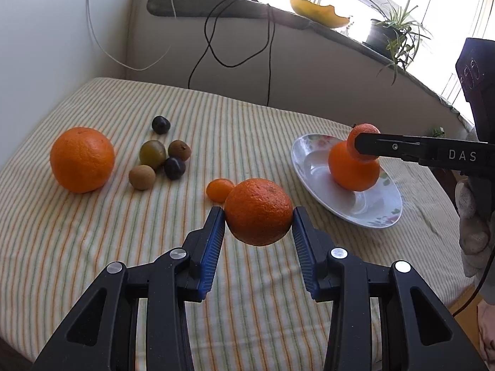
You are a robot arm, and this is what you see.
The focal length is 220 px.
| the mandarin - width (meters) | 0.04 |
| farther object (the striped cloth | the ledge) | ledge |
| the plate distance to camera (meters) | 0.28 |
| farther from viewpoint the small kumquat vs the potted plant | potted plant |
